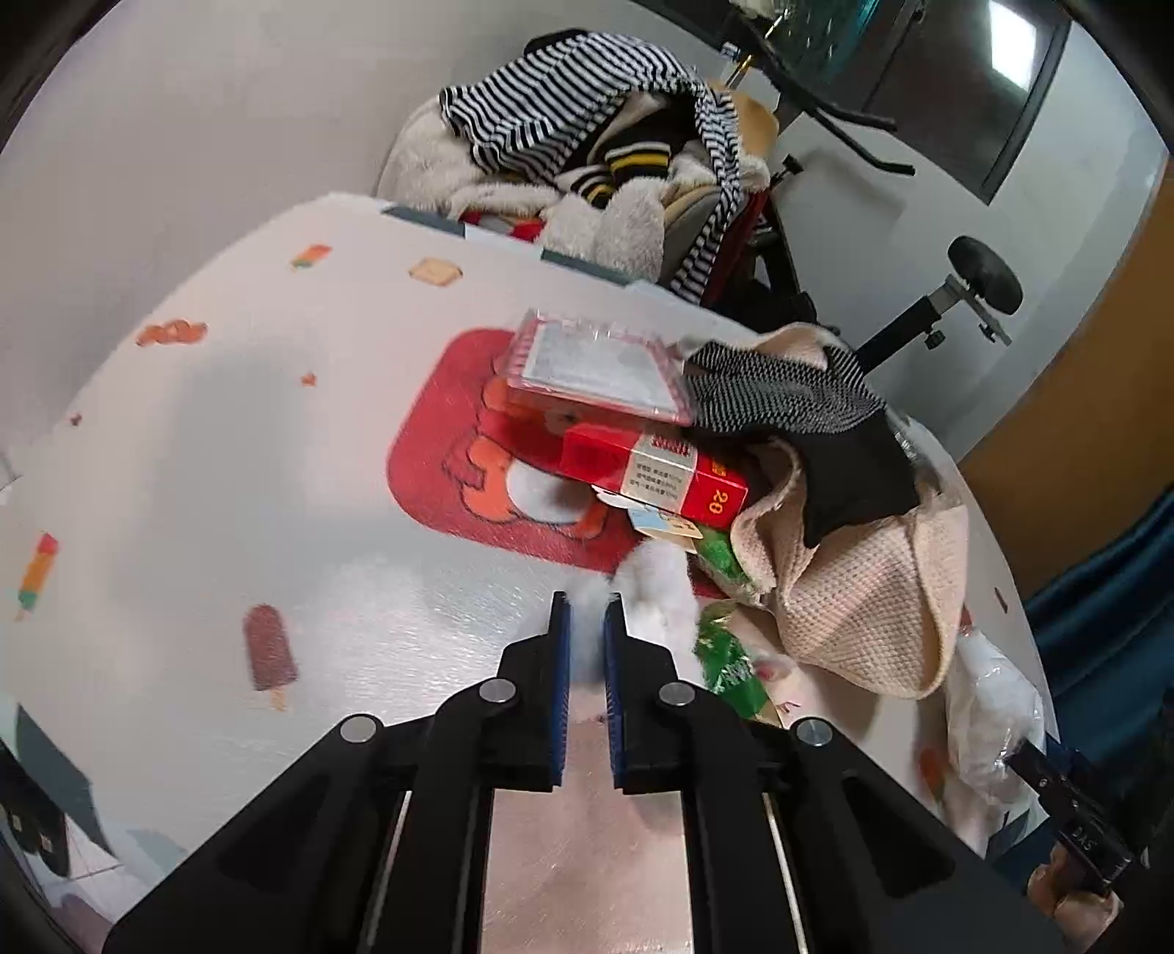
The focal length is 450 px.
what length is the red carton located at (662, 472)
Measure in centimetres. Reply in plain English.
9.1 cm, roughly.
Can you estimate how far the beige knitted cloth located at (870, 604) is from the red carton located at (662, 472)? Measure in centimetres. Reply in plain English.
It's about 12.5 cm.
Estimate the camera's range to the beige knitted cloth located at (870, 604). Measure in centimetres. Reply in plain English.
About 18.5 cm.
